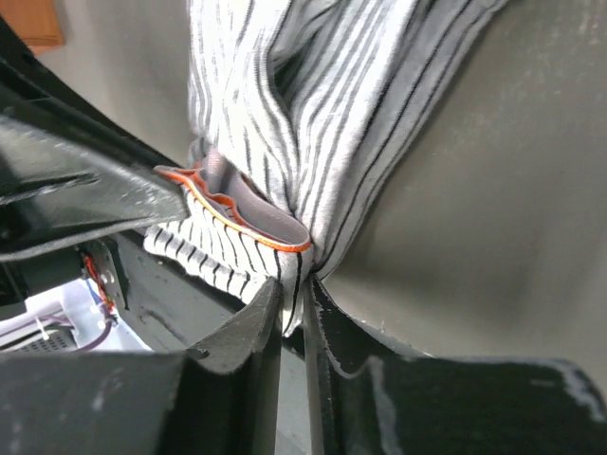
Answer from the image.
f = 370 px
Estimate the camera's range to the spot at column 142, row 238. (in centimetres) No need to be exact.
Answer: 31 centimetres
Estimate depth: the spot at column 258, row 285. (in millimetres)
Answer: 147 millimetres
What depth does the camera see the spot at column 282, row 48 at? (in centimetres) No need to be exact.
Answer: 11 centimetres
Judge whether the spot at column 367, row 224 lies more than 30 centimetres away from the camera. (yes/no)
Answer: no
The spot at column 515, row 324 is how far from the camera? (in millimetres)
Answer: 104 millimetres
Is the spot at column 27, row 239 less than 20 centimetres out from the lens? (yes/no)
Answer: yes
